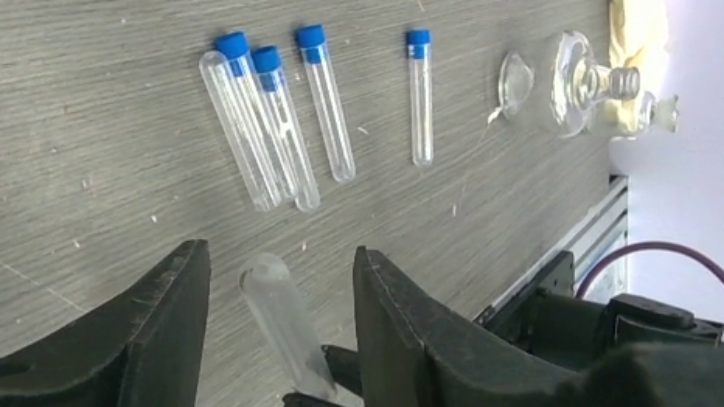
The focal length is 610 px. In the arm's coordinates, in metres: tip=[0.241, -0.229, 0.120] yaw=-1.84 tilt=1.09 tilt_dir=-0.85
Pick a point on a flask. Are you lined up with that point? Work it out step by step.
Flask: pixel (583, 83)
Going straight down, the gripper lands at: (68, 220)
Offset right in the picture ≈ 0.358 m
Offset up in the picture ≈ 0.079 m
Picture right, in the arm's axes = (cos(yaw), sin(yaw)) = (cos(-1.84), sin(-1.84)) = (-0.266, -0.964)
Picture up, in the arm's axes = (-sin(yaw), cos(yaw)) = (0.964, -0.266)
Move = offset right × picture right + offset up × picture up = 0.358 × (-0.266, -0.964) + 0.079 × (0.964, -0.266) = (-0.019, -0.366) m
Goal = tip + move = (0.241, -0.229) + (-0.019, -0.366) = (0.222, -0.595) m
Distance to move = √((-0.019)² + (-0.366)²) = 0.366 m
Lined up (within 0.02 m)? 0.366 ≥ 0.02, so no
